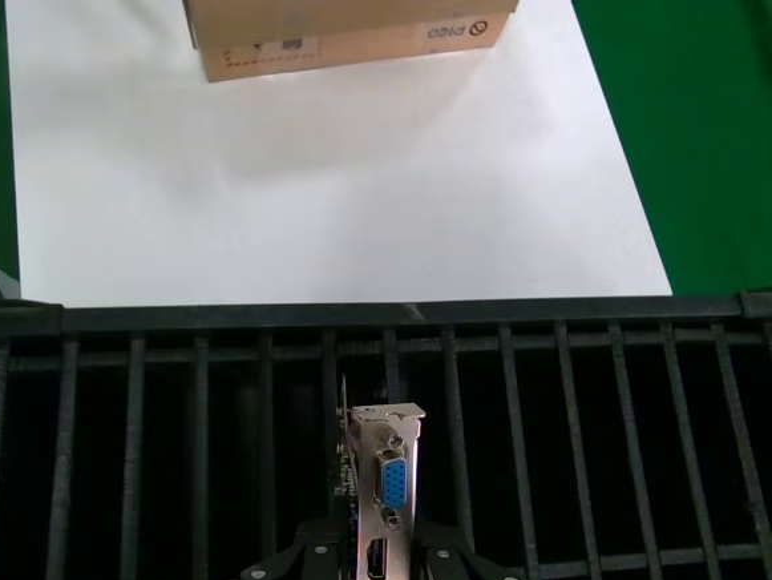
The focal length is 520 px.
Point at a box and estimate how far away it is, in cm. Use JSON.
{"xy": [245, 39], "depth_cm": 47.8}
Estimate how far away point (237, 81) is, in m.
0.52
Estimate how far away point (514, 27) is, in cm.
57.8
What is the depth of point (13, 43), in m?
0.51
